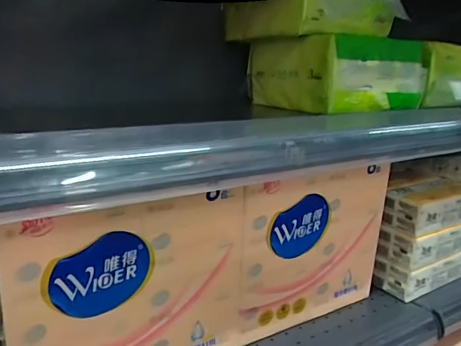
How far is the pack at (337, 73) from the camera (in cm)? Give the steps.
Endpoints: (247, 73), (426, 73)
Actual span ≈ 28.3 cm
Span in the image = 426 − 247 = 179 px
Focal length ≈ 430 px
Depth = focal length × actual span / span in the image = 430 × 28.3 / 179 = 68.0 cm
